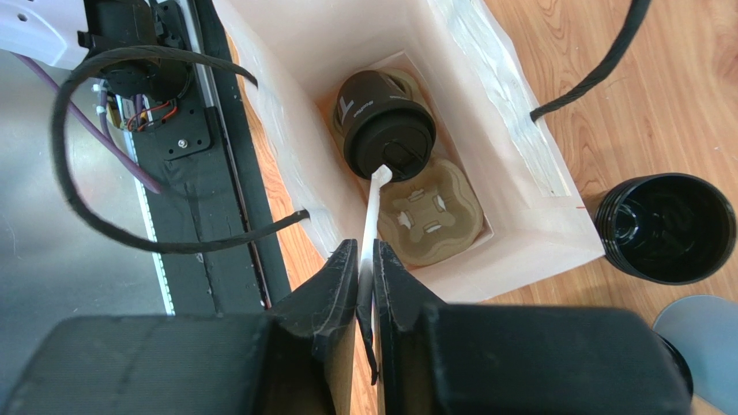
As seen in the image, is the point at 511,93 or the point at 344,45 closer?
the point at 511,93

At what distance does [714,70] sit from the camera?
399mm

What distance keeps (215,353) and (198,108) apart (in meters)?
0.494

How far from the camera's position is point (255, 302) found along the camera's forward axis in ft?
1.516

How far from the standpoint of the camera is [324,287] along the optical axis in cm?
9.5

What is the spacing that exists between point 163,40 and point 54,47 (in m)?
0.177

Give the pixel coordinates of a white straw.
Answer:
(372,208)

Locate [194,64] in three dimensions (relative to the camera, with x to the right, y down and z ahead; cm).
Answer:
(-21.5, -17.9, 46.6)

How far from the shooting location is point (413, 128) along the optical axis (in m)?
0.328

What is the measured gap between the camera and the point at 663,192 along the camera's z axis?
0.324 metres

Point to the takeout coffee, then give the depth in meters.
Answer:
(386, 130), 0.319 meters

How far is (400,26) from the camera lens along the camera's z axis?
13.17 inches

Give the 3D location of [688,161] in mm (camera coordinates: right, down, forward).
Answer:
(353, -49, 401)

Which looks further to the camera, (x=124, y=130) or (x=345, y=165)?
(x=124, y=130)

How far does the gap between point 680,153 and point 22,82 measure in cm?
83.2

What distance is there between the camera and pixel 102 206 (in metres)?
0.487

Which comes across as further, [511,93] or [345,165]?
[345,165]

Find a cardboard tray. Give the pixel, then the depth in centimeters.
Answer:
(433, 211), 41.5 centimeters

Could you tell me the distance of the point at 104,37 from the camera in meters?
0.327

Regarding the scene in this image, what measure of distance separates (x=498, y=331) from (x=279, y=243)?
0.450 m
